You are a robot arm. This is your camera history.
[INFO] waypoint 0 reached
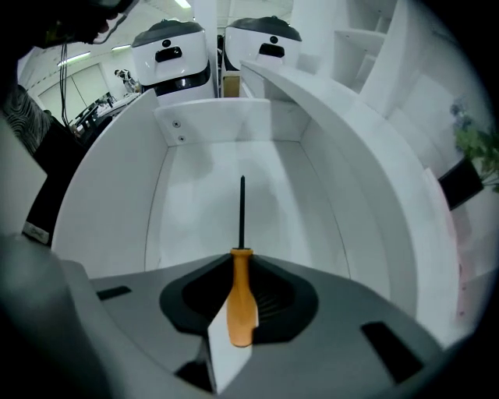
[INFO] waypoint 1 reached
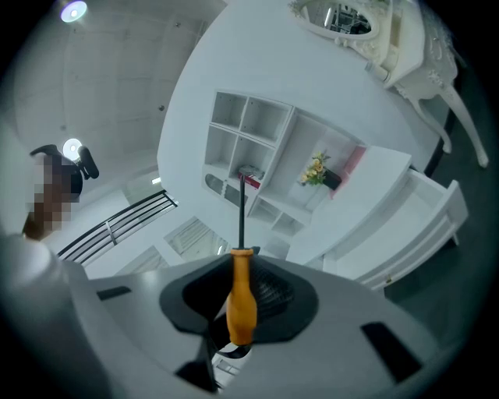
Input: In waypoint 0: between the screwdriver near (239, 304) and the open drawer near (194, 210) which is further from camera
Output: open drawer
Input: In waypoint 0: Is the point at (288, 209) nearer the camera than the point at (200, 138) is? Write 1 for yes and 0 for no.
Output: 1
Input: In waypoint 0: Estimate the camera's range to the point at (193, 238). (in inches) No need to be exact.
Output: 6
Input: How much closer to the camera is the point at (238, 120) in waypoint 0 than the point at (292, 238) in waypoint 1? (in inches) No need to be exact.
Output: 35
